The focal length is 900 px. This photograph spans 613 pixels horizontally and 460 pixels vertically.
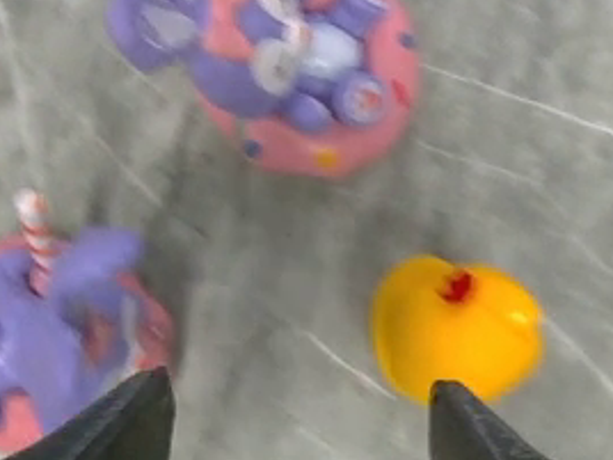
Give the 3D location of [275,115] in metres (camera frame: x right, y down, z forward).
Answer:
(-0.008, -0.029, 0.234)

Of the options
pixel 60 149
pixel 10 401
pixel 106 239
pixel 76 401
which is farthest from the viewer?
pixel 60 149

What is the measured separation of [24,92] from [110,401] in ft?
0.488

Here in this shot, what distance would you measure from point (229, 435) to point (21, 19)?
13.0 cm

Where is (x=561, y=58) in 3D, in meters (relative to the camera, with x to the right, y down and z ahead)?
(0.077, -0.052, 0.273)

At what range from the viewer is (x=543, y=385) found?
0.870 ft

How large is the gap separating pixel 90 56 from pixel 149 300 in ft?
0.239

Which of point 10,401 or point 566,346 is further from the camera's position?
point 566,346

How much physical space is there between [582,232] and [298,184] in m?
0.087

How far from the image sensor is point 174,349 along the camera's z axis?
253 mm

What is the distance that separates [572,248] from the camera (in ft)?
0.883

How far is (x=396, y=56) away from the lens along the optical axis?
0.808 feet

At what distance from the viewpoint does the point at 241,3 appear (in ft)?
0.688

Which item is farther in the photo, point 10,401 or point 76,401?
point 10,401

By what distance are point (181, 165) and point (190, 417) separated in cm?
7.1

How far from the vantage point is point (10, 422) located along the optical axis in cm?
22.5

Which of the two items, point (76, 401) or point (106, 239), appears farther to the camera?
point (76, 401)

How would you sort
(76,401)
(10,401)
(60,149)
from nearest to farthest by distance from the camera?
(76,401) < (10,401) < (60,149)

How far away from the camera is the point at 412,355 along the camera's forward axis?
0.215 meters

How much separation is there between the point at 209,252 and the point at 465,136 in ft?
0.273

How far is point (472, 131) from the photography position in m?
0.268

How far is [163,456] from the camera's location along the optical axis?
0.148 meters

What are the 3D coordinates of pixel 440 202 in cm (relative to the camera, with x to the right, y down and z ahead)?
(4.0, -0.8, 26.5)
